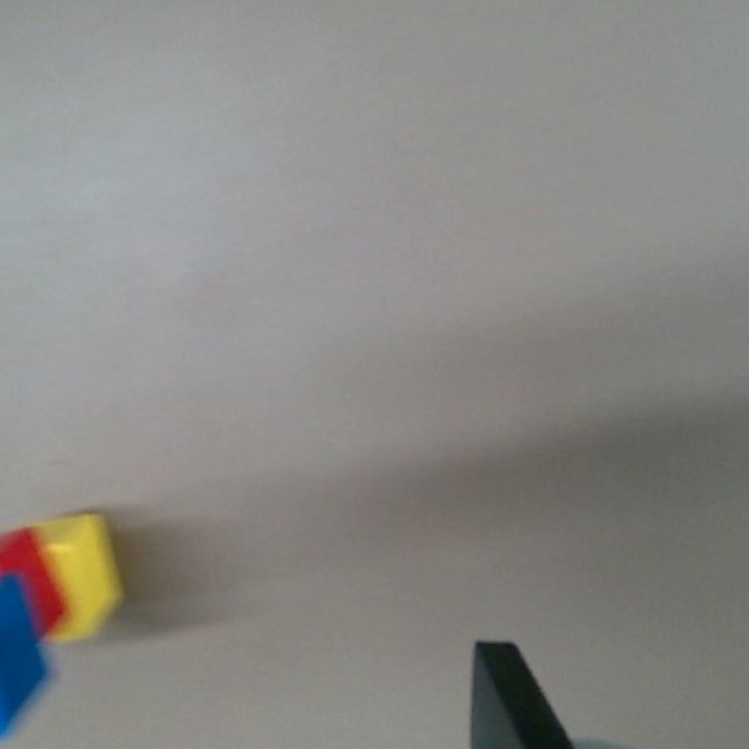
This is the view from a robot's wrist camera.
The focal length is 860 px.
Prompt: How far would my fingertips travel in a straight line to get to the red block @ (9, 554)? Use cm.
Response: Roughly 26.2 cm.

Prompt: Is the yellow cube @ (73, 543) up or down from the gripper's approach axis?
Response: Down.

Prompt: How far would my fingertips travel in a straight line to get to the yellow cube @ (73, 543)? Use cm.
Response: Roughly 27.6 cm.

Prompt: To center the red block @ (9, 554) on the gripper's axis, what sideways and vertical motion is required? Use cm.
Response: Left by 11.6 cm, down by 6.0 cm.

